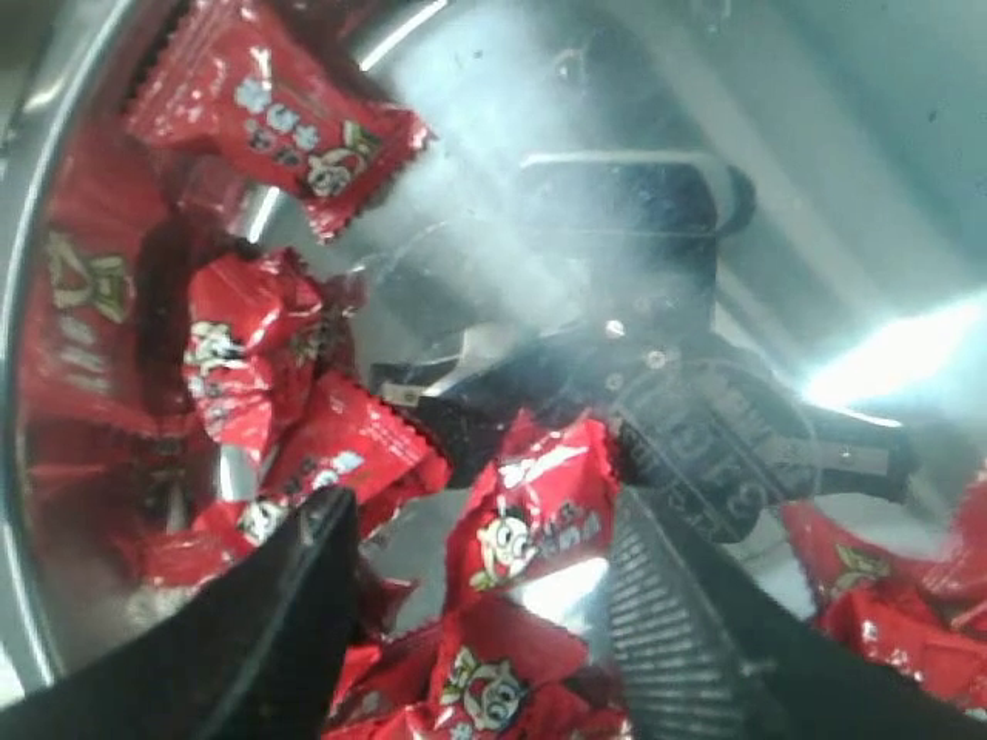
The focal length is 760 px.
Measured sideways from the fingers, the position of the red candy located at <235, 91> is 1.5 inches left.
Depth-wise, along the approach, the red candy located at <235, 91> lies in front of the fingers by 0.8 inches.
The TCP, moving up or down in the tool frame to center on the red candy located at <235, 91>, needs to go 2.6 inches up.
